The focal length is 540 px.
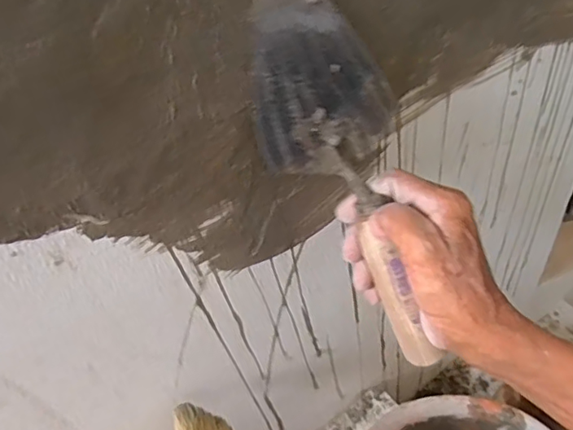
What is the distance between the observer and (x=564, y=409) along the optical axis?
31.0 centimetres

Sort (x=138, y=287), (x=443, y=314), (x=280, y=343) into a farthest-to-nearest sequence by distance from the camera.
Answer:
(x=280, y=343) → (x=138, y=287) → (x=443, y=314)

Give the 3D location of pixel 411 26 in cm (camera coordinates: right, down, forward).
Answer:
(8.7, -13.1, 36.3)

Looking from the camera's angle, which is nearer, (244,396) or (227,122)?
(227,122)

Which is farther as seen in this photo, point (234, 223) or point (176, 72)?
point (234, 223)

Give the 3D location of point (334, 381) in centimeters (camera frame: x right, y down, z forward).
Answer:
(6.0, 20.0, 64.7)

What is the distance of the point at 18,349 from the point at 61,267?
0.063 m

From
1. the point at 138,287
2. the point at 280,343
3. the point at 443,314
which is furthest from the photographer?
the point at 280,343

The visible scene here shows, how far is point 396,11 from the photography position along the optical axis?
1.126ft

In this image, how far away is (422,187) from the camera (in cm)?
34.0

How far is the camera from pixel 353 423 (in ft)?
2.331

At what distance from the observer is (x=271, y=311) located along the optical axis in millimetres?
483

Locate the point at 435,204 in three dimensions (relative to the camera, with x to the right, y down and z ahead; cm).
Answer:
(9.6, -0.7, 33.3)

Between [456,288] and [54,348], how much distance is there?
0.842 feet

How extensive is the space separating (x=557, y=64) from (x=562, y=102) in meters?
0.070

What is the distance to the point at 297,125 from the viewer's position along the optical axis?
0.341 meters

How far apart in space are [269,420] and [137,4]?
48.2 centimetres

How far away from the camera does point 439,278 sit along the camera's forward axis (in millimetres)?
315

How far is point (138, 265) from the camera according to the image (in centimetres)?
36.0

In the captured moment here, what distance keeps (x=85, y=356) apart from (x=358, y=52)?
0.270 m

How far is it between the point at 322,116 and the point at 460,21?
143 mm

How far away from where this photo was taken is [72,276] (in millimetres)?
336

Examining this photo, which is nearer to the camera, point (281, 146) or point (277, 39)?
point (277, 39)
